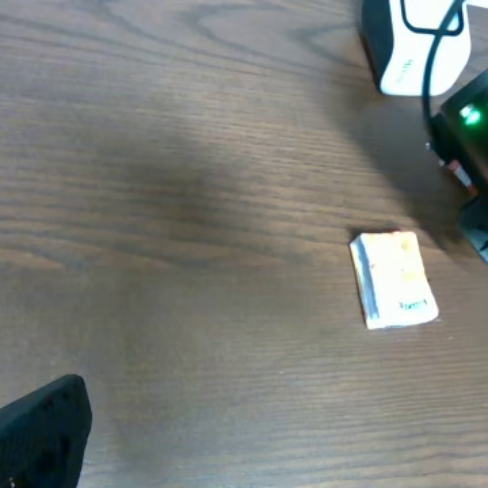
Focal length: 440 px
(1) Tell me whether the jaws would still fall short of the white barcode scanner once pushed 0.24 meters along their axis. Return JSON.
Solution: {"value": true}
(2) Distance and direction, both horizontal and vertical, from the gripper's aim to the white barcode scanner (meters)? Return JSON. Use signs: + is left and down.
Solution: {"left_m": -0.091, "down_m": -0.080}
